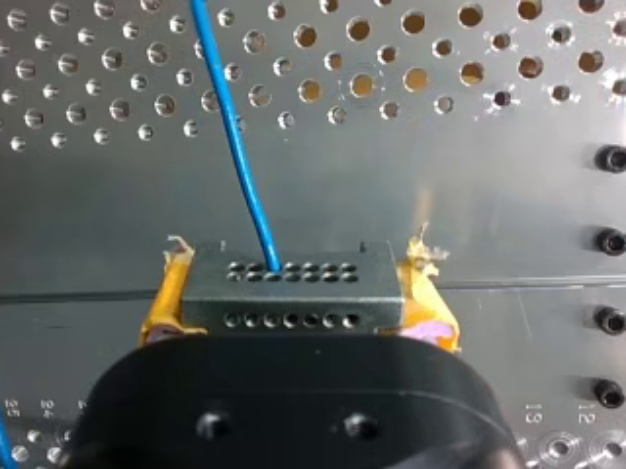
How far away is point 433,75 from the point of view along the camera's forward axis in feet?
0.723

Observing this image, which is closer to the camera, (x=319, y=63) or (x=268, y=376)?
(x=268, y=376)

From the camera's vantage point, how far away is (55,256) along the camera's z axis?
260 millimetres

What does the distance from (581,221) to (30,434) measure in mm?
266

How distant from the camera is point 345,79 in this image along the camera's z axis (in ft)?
0.739

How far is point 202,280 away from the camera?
0.113m

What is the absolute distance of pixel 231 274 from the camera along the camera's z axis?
0.377 ft

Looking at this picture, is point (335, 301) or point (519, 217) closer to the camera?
point (335, 301)

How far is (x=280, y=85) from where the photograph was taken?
0.753 ft

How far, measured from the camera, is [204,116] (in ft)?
0.776

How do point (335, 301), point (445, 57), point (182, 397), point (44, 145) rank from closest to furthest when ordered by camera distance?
1. point (182, 397)
2. point (335, 301)
3. point (445, 57)
4. point (44, 145)

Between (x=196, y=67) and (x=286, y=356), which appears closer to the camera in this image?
(x=286, y=356)

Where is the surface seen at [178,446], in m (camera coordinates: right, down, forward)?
(-0.016, 0.025, 0.068)

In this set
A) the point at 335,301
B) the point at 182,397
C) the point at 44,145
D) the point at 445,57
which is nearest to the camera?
the point at 182,397

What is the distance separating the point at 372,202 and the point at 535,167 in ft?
0.199

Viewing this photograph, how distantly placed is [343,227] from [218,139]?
0.205 ft

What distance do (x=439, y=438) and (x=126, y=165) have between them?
0.207m

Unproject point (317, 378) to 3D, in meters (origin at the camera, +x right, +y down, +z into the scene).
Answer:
(0.001, 0.019, 0.078)

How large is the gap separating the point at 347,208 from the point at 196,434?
0.171m

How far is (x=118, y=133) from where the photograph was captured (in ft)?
0.800

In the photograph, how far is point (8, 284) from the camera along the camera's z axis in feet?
0.876

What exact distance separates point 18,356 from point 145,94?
0.140 m

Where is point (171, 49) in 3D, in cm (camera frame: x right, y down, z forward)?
(-5.7, -7.4, 23.3)
